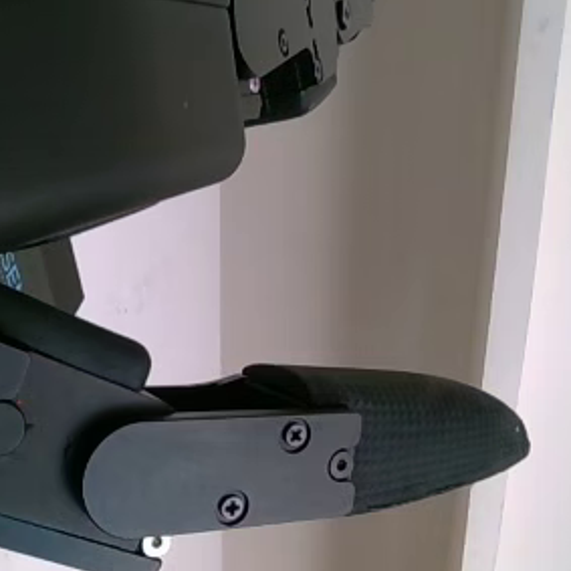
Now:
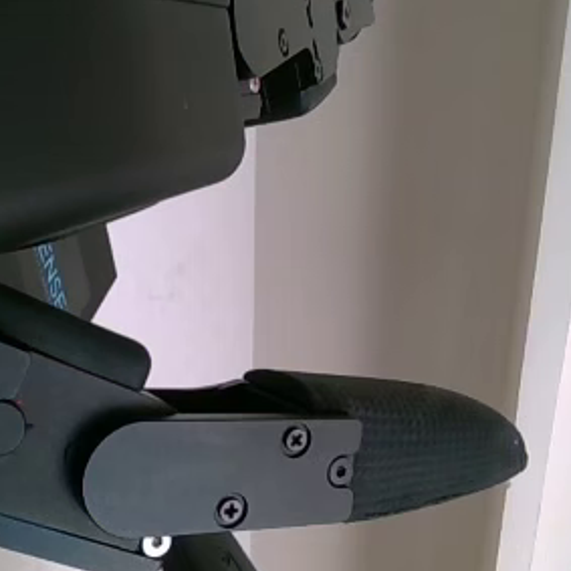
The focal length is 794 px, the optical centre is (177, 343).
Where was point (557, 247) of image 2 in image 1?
[515, 256]
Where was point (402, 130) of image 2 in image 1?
[365, 141]
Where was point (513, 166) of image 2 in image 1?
[472, 177]
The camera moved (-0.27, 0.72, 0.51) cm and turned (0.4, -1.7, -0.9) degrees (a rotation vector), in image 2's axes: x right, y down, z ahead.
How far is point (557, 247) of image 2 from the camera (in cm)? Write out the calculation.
Match in image 1: (515, 256)
Lens distortion: small
Corrected for the turn = (515, 256) rotated by (-0.4, 1.7, 0.9) degrees = (544, 266)
Parallax in y = 266 - 247 = 19 px
Pixels from centre = 266 - 343 = -77 px
Depth = (focal length * move down - pixels from centre * move ahead) / parallax = (794 * 0.72 - (-77) * 0.51) / 19 = (571.68 - (-39.27)) / 19 = 610.95 / 19 = 32.2 cm
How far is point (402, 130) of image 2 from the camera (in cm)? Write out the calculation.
Match in image 1: (365, 141)
Lens distortion: small
Corrected for the turn = (365, 141) rotated by (-0.4, 1.7, 0.9) degrees = (393, 149)
Parallax in y = 149 - 130 = 19 px
Pixels from centre = 149 - 343 = -194 px
Depth = (focal length * move down - pixels from centre * move ahead) / parallax = (794 * 0.72 - (-194) * 0.51) / 19 = (571.68 - (-98.94)) / 19 = 670.62 / 19 = 35.3 cm
